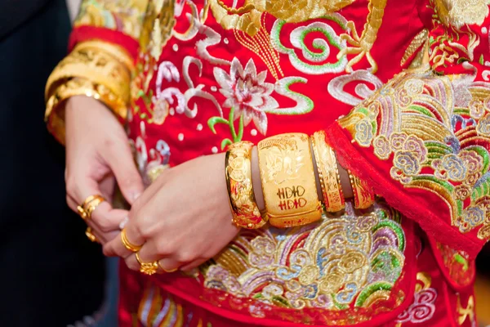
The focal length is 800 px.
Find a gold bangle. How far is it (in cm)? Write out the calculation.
Position in the image: (288, 181)
Edge pixels: (281, 135), (296, 225)
Apparent span = √((296 - 281)² + (225 - 135)²) = 91 px
Actual span ≈ 6.3 cm
Depth = focal length × actual span / apparent span = 800 × 6.3 / 91 = 55.4 cm
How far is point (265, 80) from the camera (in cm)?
58.6
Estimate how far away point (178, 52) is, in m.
0.621
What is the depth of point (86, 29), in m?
0.734
